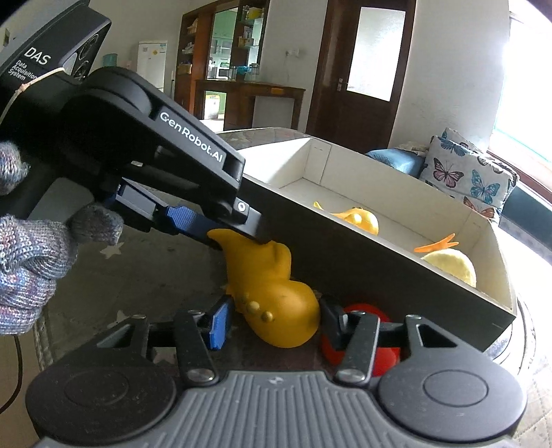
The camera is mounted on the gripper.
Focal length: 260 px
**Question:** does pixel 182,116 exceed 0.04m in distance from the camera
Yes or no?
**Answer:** yes

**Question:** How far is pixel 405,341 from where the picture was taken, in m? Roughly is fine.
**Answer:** 0.07m

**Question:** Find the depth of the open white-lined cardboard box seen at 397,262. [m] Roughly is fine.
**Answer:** 0.15m

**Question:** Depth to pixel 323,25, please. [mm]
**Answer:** 1783mm

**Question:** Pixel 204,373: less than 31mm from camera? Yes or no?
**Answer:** no

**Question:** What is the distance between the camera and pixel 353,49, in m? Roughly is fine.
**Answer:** 1.93m

